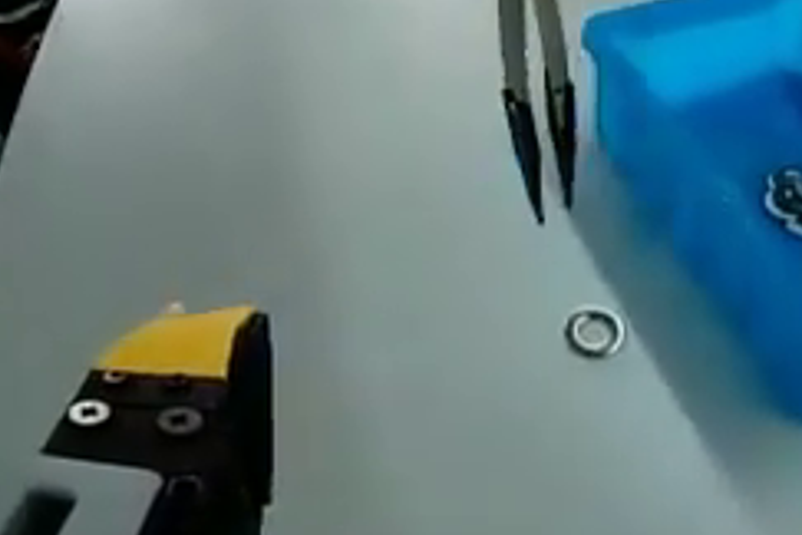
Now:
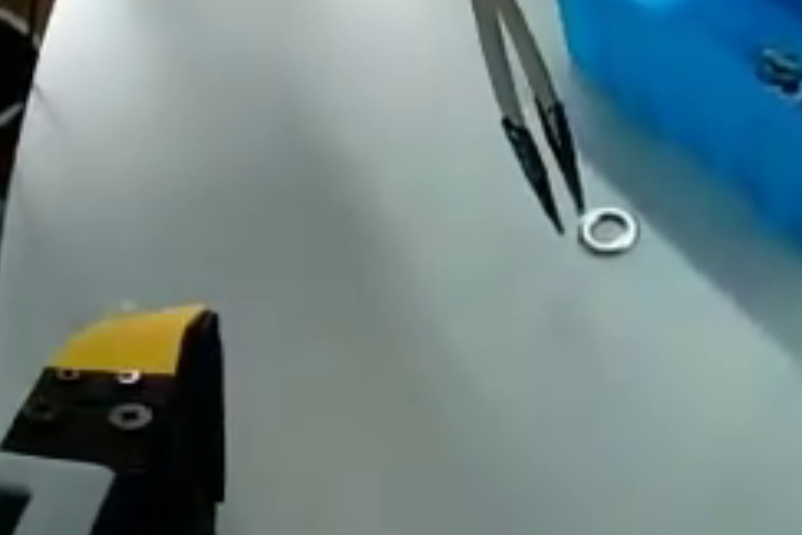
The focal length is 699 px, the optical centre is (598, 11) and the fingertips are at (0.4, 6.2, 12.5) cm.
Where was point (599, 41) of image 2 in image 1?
[626, 127]
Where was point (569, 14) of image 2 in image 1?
[603, 91]
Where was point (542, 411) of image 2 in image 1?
[495, 498]
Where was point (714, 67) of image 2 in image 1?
[734, 182]
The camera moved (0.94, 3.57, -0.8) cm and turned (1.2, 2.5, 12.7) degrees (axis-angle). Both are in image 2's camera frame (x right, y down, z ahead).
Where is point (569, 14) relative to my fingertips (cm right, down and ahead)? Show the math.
Same point in image 1: (603, 91)
Lens distortion: small
Corrected for the turn = (603, 91) rotated by (-1.2, -2.5, -12.7) degrees = (592, 106)
Shift in y = 106 - 14 = 92 px
Pixels from centre = 106 - 11 = 95 px
Depth = (focal length * move down - pixels from centre * move ahead) / shift = (699 * 3.57 - 95 * (-0.8)) / 92 = (2495.43 - (-76)) / 92 = 2571.43 / 92 = 28.0 cm
Right of the camera = (x - centre x) * depth / focal length = (569 - 598) * 28.0 / 699 = -1.2 cm
Down from the camera = (y - centre y) * depth / focal length = (14 - 11) * 28.0 / 699 = 0.1 cm
From the fingertips = (right, down, depth) - fingertips = (-1.2, 0.1, 28.0) - (0.4, 6.2, 12.5) = (-1.6, -6.1, 15.5) cm
If I closed now, would that point be between the fingertips? no
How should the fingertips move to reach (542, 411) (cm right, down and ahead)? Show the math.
Same point in image 1: (495, 498)
Lens distortion: too large to triangulate
Estimated depth ~ 16.0 cm
Right of the camera ~ -1.4 cm
Down from the camera ~ 10.4 cm
From the fingertips = (right, down, depth) - fingertips = (-1.4, 10.4, 16.0) - (0.4, 6.2, 12.5) = (-1.8, 4.2, 3.5) cm
If I closed now, would that point be between the fingertips? no
